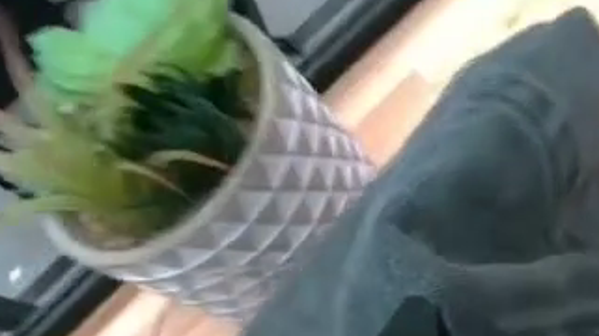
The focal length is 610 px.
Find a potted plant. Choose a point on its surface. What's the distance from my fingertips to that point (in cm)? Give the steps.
Where the fingertips would meet: at (438, 330), depth ~ 11.0 cm
Potted plant: at (187, 163), depth ~ 23.1 cm
Ahead = object depth - fingertip depth = 23.1 - 11.0 = 12.1 cm
Right of the fingertips ~ -8.5 cm
Down from the fingertips ~ -4.3 cm
Straight-line distance = sqrt(ahead**2 + right**2 + down**2) = sqrt(12.1**2 + (-8.5)**2 + (-4.3)**2) = 15.4 cm
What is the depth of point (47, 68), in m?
0.244
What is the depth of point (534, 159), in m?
0.146
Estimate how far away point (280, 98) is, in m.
0.251
